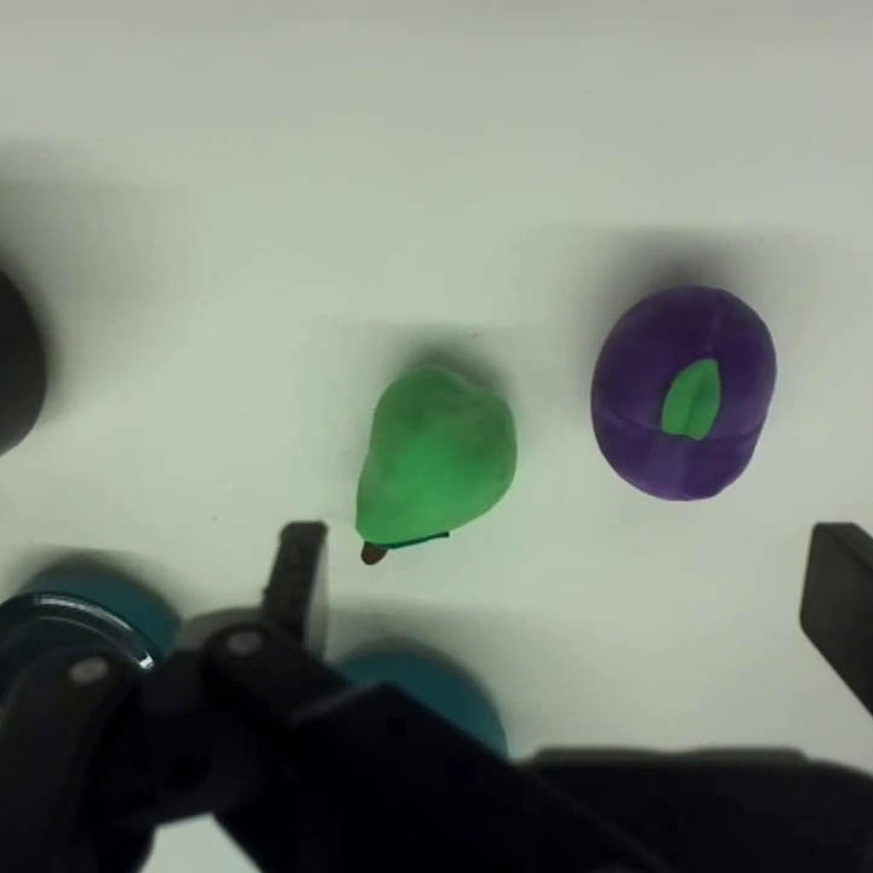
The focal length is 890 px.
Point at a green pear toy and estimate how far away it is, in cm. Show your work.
Location: (441, 454)
Edges: (421, 542), (460, 374)
Span in pixels = √((460 - 421)² + (542 - 374)²) = 172 px
Actual span ≈ 7.0 cm
Distance = focal length · actual span / span in pixels = 890 · 7.0 / 172 = 36.2 cm
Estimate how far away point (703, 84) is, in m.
0.33
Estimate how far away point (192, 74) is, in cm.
35.6
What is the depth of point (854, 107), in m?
0.32
